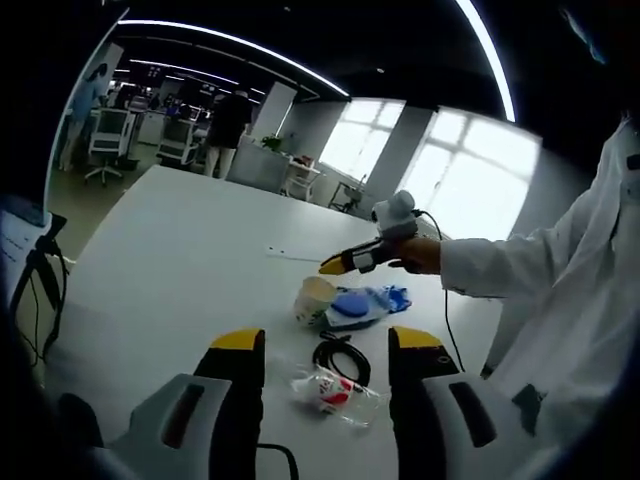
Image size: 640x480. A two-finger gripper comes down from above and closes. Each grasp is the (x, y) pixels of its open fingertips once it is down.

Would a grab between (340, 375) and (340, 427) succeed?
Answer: Yes

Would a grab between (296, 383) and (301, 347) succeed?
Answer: No

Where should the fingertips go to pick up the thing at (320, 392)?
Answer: [[311, 410], [313, 369]]

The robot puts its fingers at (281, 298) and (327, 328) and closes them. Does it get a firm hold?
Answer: No

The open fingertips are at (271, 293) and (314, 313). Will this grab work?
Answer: No

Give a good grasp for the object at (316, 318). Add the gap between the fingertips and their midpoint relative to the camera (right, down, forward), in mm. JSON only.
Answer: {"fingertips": [[292, 291], [332, 313]], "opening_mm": 85, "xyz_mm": [-26, 117, 371]}

